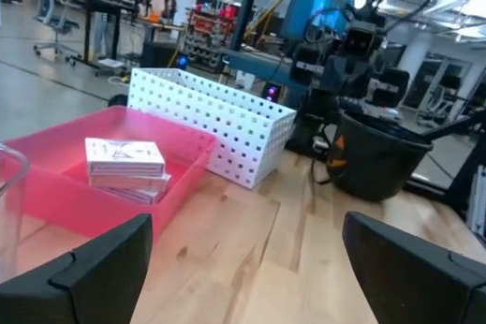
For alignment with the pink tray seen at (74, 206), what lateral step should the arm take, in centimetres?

left by 16 cm

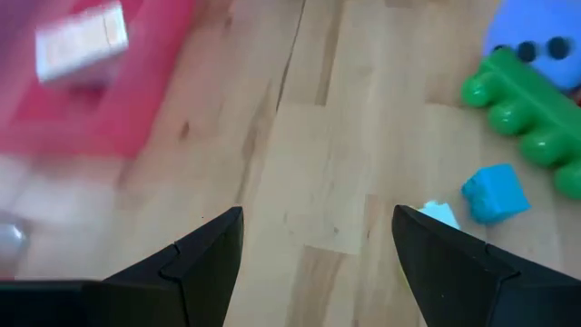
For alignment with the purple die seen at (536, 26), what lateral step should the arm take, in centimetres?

right by 16 cm

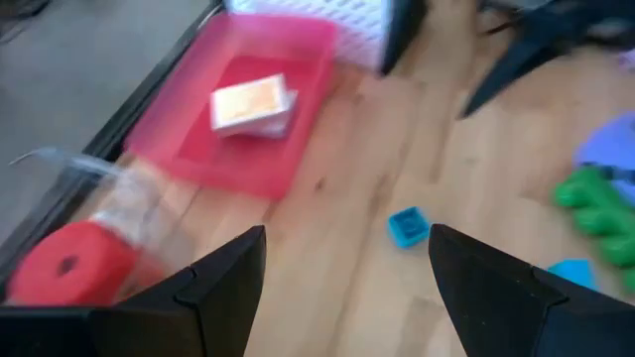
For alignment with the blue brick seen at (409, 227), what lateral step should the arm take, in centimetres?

right by 8 cm

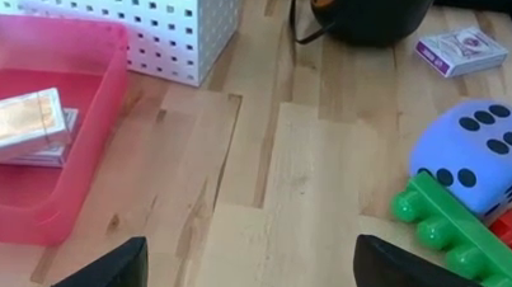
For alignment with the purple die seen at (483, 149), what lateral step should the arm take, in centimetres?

right by 20 cm

